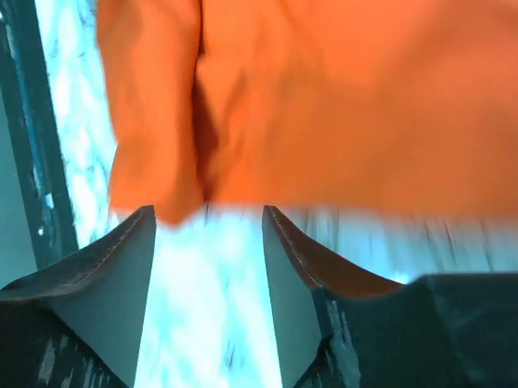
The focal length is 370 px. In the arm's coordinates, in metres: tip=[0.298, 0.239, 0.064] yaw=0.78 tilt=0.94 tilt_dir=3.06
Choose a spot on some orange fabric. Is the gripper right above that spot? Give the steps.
Orange fabric: at (296, 74)
Spot straight below the gripper: (281, 188)
Gap right in the picture: about 0.007 m
Gap up in the picture: about 0.057 m
Picture right, in the arm's axes = (cos(yaw), sin(yaw)) = (cos(0.78), sin(0.78)) = (0.711, 0.703)
Picture up, in the arm's axes = (-sin(yaw), cos(yaw)) = (-0.703, 0.711)
Move = gap right * picture right + gap up * picture up = 0.007 * (0.711, 0.703) + 0.057 * (-0.703, 0.711) = (-0.035, 0.045) m
Goal = tip + move = (0.298, 0.239) + (-0.035, 0.045) = (0.263, 0.284) m
Length of the move = sqrt((-0.035)^2 + 0.045^2) = 0.057 m
Lined up (within 0.02 m)? 0.057 >= 0.02, so no
